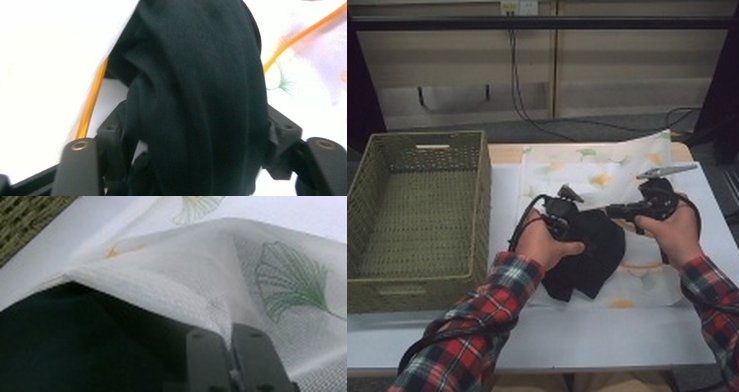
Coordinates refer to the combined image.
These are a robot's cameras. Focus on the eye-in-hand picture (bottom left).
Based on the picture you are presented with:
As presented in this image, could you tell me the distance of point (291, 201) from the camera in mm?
281

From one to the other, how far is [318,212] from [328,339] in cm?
9.3

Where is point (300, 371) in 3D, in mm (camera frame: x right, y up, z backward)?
(63, -38, -205)

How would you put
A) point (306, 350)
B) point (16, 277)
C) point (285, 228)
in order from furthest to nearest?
point (16, 277), point (285, 228), point (306, 350)

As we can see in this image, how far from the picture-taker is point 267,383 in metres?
0.084

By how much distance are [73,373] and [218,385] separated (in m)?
0.071

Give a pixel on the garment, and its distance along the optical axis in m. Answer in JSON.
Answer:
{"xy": [46, 385], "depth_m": 0.138}

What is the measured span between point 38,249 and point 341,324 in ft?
0.731

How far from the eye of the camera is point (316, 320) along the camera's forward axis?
0.721ft

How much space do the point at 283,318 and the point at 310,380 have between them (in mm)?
39

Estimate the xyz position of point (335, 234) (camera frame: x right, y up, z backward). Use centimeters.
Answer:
(9.7, 3.5, -25.3)

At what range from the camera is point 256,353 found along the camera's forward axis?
96 mm

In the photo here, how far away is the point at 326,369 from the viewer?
0.661 ft

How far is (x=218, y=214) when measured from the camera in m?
0.292

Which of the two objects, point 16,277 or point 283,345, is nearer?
point 283,345

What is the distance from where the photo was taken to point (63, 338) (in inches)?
6.00

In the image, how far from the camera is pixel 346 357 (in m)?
0.203

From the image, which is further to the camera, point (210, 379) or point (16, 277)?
point (16, 277)
